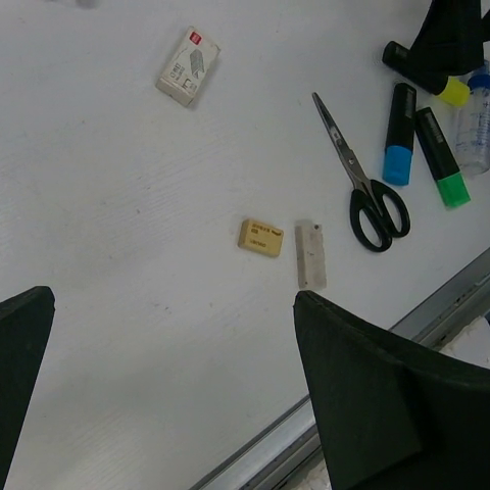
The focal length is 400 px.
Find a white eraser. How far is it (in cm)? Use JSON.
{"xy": [184, 74], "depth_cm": 29.9}
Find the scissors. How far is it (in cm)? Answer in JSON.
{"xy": [370, 194], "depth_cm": 36.2}
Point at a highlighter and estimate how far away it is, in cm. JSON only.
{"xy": [449, 89], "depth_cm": 40.5}
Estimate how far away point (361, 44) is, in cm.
38.8
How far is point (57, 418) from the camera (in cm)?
25.7
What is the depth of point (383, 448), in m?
0.082
